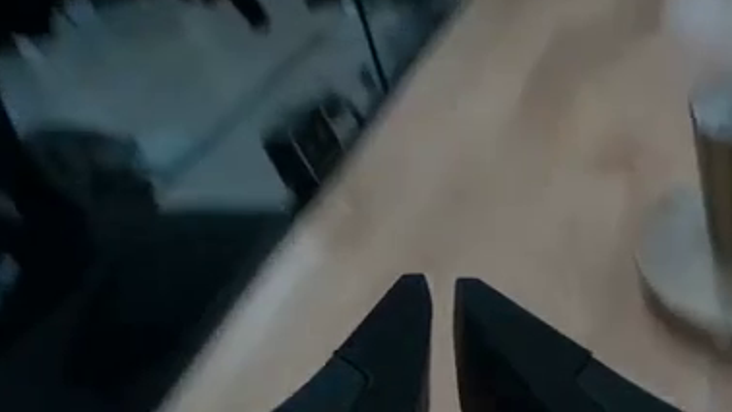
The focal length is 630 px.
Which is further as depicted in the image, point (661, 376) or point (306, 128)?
point (306, 128)

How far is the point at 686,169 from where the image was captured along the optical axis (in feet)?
1.02

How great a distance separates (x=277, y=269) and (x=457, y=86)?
0.695 ft

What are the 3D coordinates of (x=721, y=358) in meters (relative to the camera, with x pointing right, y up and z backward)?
(0.128, -0.055, -0.226)

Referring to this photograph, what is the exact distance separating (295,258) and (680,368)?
0.749 feet

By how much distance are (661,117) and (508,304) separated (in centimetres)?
30.7

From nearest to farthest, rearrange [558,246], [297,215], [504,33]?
[558,246], [297,215], [504,33]

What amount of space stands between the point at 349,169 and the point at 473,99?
10.6cm

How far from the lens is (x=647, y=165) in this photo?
326 mm

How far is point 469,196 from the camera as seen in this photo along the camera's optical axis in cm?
37.0

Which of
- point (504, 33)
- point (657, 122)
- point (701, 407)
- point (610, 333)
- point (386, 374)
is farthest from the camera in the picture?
point (504, 33)

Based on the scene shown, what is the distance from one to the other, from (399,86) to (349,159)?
0.364ft

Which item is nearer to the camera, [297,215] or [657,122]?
[657,122]

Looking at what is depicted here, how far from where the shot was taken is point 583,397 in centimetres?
6.5

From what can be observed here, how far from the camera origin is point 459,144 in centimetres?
42.1

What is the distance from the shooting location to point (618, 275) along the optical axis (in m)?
0.28

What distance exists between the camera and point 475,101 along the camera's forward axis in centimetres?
46.1

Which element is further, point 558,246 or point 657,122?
point 657,122

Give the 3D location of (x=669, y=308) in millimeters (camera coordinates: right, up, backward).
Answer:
(119, -40, -245)

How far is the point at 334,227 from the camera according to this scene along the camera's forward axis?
401 millimetres

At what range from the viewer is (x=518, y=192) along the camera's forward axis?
1.162 ft

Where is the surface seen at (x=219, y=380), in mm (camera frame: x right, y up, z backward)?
(-74, -88, -324)

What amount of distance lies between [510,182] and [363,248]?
94 millimetres
